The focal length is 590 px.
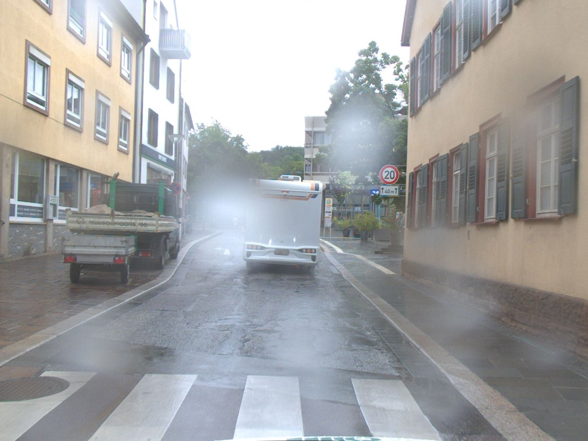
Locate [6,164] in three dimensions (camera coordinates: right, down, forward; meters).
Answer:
(-8.40, -1.55, 17.44)

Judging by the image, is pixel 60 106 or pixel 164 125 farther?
pixel 164 125

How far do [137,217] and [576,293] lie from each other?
10863mm

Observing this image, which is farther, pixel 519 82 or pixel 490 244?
pixel 490 244

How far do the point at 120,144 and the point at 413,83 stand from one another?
15591 millimetres

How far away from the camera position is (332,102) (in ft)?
81.8

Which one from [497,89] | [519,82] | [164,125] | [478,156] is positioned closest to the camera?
[519,82]

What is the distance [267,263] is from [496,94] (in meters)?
8.81

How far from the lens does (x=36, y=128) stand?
62.8 ft

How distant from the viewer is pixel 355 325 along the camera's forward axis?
8919mm

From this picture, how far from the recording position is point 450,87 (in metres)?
13.0

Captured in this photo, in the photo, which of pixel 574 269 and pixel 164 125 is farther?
pixel 164 125

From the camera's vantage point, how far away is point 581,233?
682 centimetres

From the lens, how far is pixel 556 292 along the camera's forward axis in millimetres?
7339

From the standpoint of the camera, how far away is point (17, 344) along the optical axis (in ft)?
22.7

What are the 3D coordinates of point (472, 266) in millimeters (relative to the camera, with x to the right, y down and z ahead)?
(3304, 812, 10935)

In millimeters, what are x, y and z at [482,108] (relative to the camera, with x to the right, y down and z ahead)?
(3401, -1917, 10630)

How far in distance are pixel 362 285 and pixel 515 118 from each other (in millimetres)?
6566

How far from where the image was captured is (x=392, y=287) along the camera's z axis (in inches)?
545

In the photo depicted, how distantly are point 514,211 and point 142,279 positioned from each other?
26.0 feet

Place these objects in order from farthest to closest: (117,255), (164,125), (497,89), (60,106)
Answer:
1. (164,125)
2. (60,106)
3. (117,255)
4. (497,89)

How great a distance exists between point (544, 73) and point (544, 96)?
11.6 inches

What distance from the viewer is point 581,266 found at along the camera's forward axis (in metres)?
6.80
